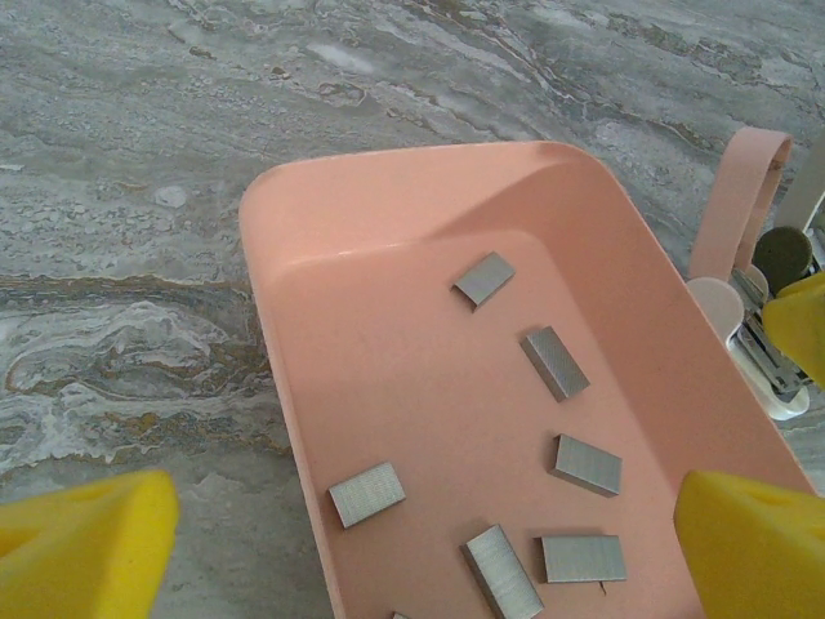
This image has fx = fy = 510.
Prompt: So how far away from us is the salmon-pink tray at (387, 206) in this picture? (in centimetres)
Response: About 17.6 cm

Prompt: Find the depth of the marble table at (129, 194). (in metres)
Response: About 0.181 m

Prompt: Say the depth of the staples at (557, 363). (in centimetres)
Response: About 18.3 cm

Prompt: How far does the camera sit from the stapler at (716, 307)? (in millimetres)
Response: About 193 mm

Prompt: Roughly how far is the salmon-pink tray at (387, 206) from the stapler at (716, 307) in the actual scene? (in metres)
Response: About 0.131 m

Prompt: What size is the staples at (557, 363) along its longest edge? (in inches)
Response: About 1.1 in

